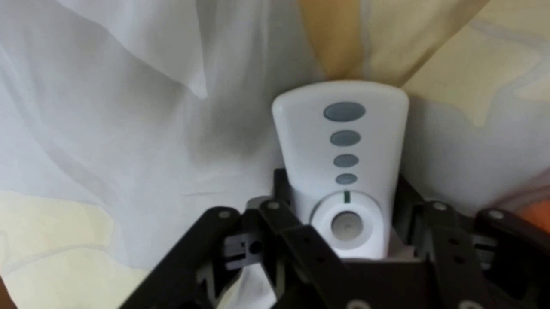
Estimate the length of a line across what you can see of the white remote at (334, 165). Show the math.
Actual size ≈ 5.1 cm
Endpoints: (283, 158), (398, 175)
Apparent size = √((398 - 283)² + (175 - 158)²) = 116 px
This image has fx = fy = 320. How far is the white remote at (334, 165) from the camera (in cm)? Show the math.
Depth = focal length × actual size / apparent size = 320 × 5.1 / 116 = 14.1 cm
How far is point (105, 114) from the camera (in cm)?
15.3
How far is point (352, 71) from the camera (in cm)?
14.4
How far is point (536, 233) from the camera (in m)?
0.106
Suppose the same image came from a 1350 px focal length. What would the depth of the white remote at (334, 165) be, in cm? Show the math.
Depth = focal length × actual size / apparent size = 1350 × 5.1 / 116 = 59.4 cm
